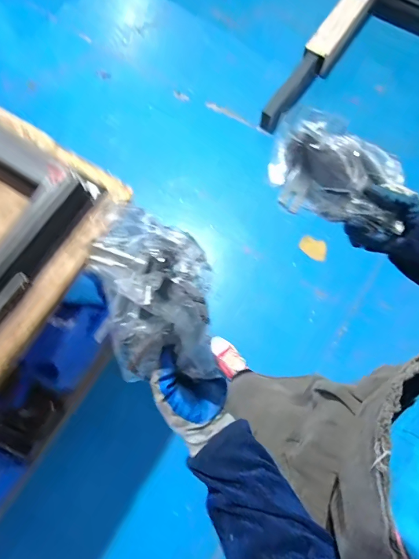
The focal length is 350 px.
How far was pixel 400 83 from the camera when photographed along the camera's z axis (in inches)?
65.84

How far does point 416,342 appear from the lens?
1272mm

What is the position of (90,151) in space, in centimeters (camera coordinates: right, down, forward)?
(-53.4, -57.4, 161.2)

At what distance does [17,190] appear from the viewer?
26.06 inches

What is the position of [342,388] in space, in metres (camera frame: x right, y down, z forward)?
(0.187, 0.153, 0.491)

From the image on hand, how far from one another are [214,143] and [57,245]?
1.232 m

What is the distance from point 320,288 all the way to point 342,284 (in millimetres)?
85

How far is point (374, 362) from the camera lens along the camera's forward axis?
1313mm

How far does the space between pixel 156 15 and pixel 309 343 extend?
1.698 metres

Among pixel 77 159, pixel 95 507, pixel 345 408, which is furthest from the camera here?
pixel 95 507

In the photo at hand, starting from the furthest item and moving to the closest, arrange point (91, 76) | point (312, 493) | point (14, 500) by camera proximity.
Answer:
point (91, 76)
point (14, 500)
point (312, 493)

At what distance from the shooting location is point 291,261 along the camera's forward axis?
1450 mm

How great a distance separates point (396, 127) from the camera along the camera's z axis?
170.8 cm

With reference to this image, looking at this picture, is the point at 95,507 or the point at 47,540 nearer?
the point at 47,540

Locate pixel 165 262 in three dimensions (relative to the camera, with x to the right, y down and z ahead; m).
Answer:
(-0.033, -0.012, 0.265)

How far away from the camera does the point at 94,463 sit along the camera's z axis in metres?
1.404

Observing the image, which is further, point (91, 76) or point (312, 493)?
point (91, 76)

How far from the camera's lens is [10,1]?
1.756 m

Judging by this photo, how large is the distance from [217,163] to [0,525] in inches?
60.64

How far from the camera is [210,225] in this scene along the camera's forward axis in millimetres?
1524

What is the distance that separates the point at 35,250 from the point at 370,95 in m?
1.685

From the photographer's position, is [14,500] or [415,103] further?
[415,103]

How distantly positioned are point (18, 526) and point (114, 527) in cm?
51.5
